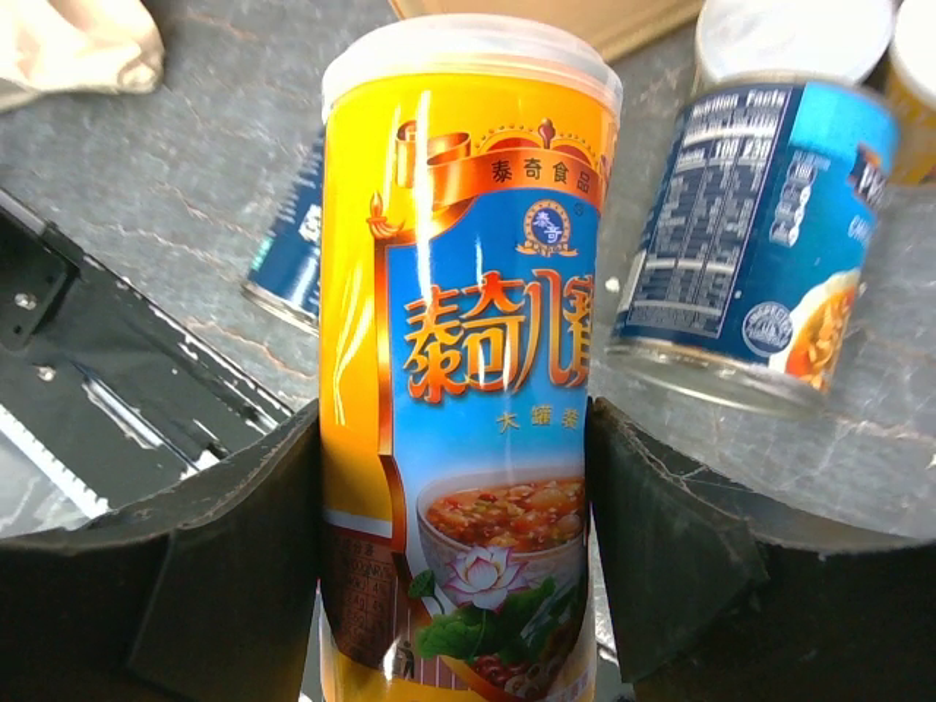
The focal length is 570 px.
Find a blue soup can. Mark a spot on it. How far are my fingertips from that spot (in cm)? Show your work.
Where the fingertips would meet: at (460, 417), depth ~ 14.9 cm
Blue soup can: at (739, 296), depth ~ 19.2 cm
Ahead = object depth - fingertip depth = 19.2 - 14.9 = 4.3 cm
Right of the fingertips ~ 9.4 cm
Down from the fingertips ~ -3.6 cm
Total distance = sqrt(ahead**2 + right**2 + down**2) = sqrt(4.3**2 + 9.4**2 + (-3.6)**2) = 10.9 cm
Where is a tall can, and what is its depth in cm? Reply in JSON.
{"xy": [473, 123], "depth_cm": 9.4}
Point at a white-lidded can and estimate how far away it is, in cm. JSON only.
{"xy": [837, 40], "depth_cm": 21.0}
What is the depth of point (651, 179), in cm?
29.0
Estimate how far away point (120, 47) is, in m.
0.36
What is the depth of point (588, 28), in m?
0.27
